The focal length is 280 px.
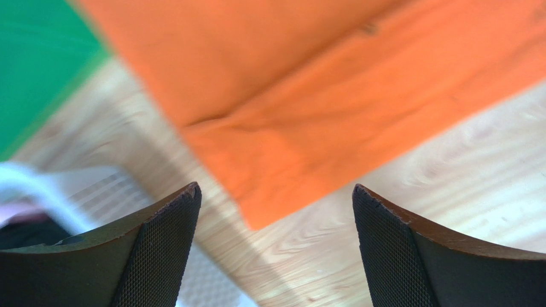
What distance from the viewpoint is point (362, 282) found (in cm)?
31.5

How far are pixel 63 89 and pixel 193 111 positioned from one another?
0.459ft

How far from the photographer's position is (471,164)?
9.99 inches

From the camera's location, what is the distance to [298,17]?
0.231 m

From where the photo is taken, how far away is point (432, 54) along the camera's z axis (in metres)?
0.227

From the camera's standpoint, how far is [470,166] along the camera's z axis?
0.254 meters

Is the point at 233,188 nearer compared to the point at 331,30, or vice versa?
the point at 331,30

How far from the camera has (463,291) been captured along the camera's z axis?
0.061 m

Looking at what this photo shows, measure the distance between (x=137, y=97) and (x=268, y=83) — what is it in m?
0.133

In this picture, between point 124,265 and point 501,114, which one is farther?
point 501,114

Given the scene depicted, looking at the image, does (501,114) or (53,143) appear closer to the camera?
(501,114)

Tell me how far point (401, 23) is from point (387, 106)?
0.068 metres

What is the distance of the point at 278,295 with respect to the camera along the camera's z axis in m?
0.337

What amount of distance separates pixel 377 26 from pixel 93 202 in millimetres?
274

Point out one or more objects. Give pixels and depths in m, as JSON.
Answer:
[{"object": "green mat", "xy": [32, 63], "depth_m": 0.274}]

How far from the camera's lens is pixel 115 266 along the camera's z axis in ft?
0.236

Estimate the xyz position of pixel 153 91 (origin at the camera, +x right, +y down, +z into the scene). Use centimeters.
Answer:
(-12.0, -6.3, 27.0)

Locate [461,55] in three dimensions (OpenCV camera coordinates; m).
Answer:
(0.151, -0.082, 0.224)
